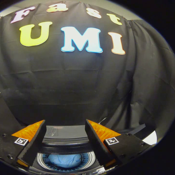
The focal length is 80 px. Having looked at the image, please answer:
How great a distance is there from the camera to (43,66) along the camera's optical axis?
1.796ft

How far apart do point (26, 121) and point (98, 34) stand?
1271 mm

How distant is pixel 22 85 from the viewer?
1.707 ft

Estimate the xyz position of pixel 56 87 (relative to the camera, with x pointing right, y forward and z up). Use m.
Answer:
(-0.260, 0.630, 0.005)

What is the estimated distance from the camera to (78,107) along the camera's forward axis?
76.0 centimetres

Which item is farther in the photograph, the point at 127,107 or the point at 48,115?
the point at 127,107

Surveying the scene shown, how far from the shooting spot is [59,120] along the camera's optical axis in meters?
0.761

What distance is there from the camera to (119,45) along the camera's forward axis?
2.081ft

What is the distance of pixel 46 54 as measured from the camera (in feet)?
1.715

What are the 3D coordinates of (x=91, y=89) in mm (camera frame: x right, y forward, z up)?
(37, 725, -19)

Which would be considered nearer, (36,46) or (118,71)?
(36,46)

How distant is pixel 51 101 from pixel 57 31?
0.729 metres

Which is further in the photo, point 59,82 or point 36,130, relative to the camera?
point 59,82

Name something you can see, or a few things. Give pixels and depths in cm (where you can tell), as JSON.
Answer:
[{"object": "top-loading washing machine", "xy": [64, 143]}, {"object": "booth", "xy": [64, 85], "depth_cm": 64.4}, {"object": "light blue garment", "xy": [64, 161]}]

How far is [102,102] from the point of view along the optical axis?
2.707ft

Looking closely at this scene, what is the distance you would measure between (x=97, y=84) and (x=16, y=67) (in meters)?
0.751

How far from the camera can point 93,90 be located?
28.83 inches

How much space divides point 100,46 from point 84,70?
0.288 metres
